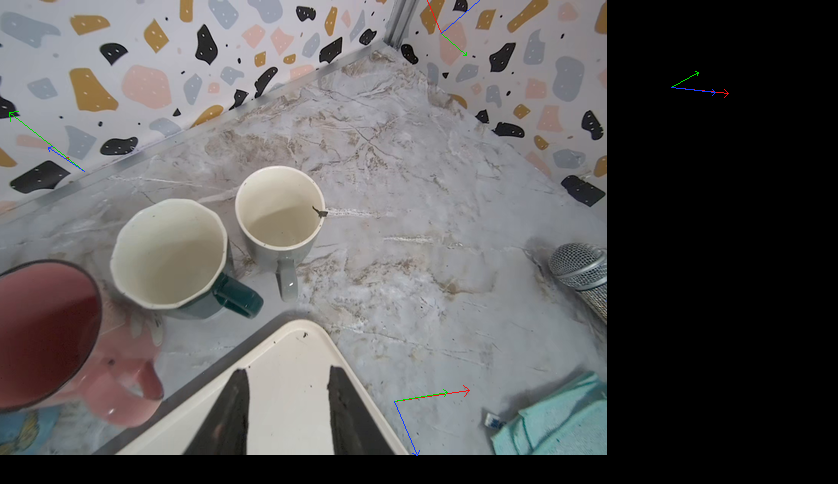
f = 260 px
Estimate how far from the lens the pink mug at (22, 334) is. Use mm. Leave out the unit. 190
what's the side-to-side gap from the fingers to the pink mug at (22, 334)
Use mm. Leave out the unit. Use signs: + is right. -199
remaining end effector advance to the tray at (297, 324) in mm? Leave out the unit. 149
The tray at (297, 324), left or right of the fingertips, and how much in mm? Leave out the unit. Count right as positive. 10
